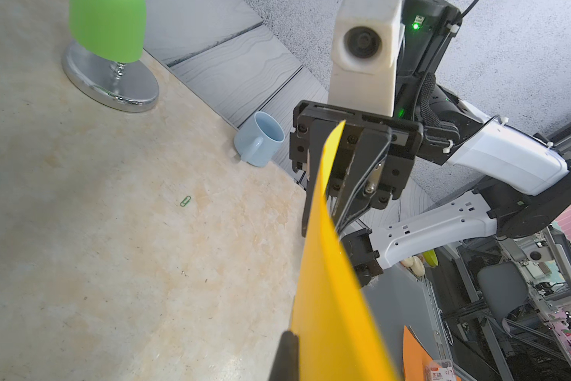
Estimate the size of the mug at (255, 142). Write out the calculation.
Actual span ≈ 12.4 cm
Endpoints: (243, 160), (273, 118)
Apparent span = √((273 − 243)² + (160 − 118)²) = 52 px
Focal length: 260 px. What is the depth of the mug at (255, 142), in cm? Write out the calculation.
Distance = focal length × actual span / apparent span = 260 × 12.4 / 52 = 62.0 cm
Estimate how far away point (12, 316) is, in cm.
24.3
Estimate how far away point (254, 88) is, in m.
0.68
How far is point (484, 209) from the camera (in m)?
0.41
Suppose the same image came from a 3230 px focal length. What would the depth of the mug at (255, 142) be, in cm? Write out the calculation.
Distance = focal length × actual span / apparent span = 3230 × 12.4 / 52 = 770.2 cm
